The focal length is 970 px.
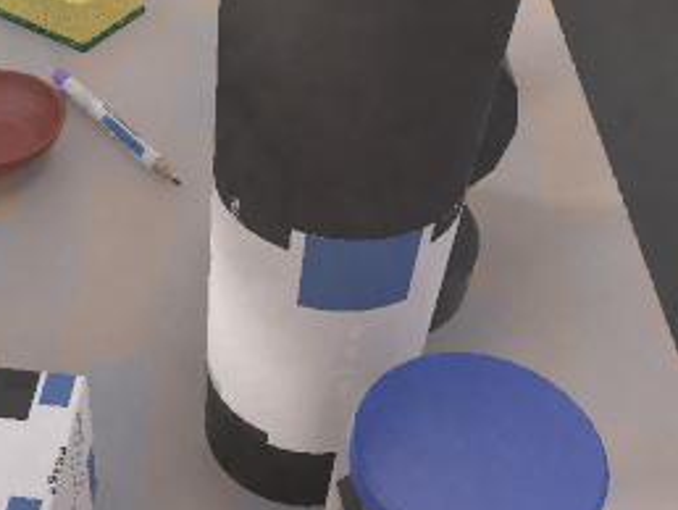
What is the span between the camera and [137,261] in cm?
51.1

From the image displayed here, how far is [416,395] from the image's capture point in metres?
0.31

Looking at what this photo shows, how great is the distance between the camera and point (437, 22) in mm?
262

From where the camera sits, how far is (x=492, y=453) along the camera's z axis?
0.970 feet

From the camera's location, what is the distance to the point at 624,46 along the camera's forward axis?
2.48 meters

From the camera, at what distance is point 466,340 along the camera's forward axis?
498mm

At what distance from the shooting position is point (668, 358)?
50.5 centimetres
